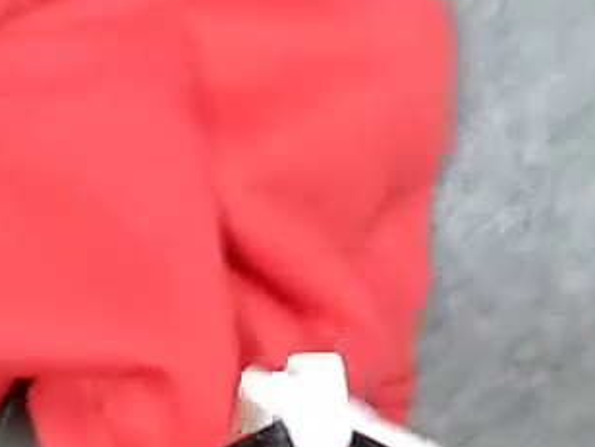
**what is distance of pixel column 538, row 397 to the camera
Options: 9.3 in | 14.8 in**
9.3 in

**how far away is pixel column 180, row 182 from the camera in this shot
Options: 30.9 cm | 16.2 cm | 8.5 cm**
16.2 cm

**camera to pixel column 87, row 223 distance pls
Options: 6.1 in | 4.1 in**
6.1 in

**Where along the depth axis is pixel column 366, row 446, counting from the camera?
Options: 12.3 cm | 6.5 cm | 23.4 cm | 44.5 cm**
12.3 cm

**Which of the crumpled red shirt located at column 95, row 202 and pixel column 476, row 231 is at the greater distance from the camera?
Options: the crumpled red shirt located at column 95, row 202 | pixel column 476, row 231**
pixel column 476, row 231

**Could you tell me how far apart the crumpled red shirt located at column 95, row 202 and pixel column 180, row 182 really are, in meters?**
0.016 m.

